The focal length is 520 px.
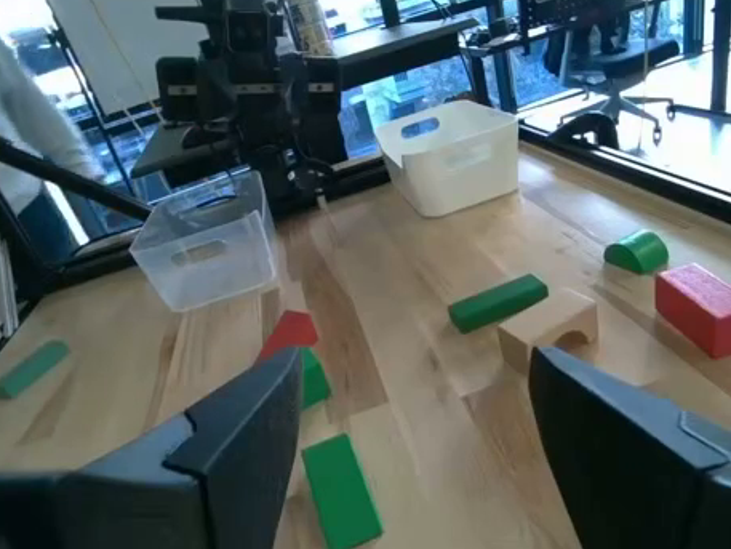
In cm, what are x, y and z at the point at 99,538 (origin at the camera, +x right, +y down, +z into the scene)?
(-2.1, 2.1, 4.0)

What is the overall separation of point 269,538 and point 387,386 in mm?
290

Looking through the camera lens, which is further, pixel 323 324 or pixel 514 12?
pixel 514 12

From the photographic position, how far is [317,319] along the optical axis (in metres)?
0.478

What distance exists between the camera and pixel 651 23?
297.5cm

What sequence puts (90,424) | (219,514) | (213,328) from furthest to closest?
1. (213,328)
2. (90,424)
3. (219,514)

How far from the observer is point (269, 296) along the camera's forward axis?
0.543 meters

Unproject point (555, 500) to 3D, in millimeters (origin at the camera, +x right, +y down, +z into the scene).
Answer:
(97, 114, 259)

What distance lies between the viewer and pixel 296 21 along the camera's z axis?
1.159 meters

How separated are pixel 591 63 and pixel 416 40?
7.915 ft

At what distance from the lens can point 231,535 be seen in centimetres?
6.7

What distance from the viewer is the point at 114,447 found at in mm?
393

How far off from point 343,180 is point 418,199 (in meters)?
0.205

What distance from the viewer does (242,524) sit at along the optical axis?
7.1 cm

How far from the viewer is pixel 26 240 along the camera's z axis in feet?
2.341

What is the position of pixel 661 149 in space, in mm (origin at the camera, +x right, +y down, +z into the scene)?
(1618, -682, 2793)

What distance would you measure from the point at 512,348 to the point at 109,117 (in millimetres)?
3483

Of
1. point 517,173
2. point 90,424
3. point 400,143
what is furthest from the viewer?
point 400,143

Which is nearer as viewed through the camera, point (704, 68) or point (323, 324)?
point (323, 324)

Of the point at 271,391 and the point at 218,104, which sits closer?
the point at 271,391

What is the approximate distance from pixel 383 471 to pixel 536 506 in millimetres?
89

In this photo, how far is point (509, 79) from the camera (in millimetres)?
3442

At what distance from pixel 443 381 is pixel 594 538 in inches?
11.01
